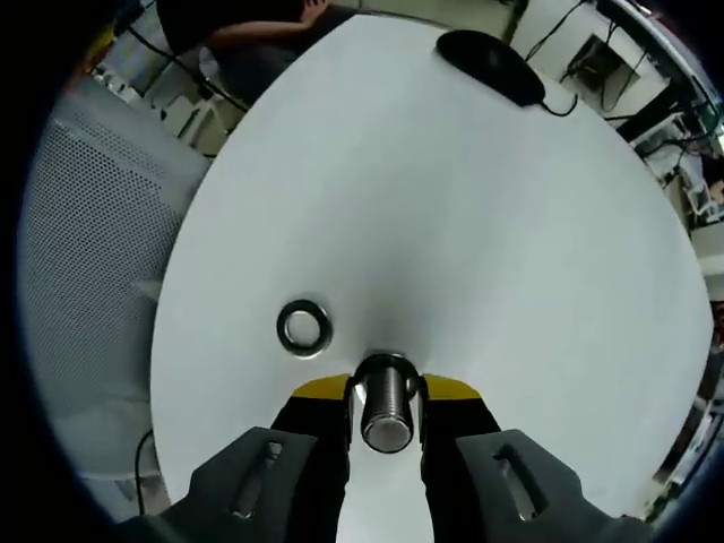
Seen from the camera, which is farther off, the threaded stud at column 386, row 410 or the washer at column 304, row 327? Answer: washer
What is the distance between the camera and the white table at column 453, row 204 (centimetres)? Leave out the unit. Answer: 14.3
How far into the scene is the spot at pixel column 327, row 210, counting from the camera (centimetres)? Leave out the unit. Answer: 14.5
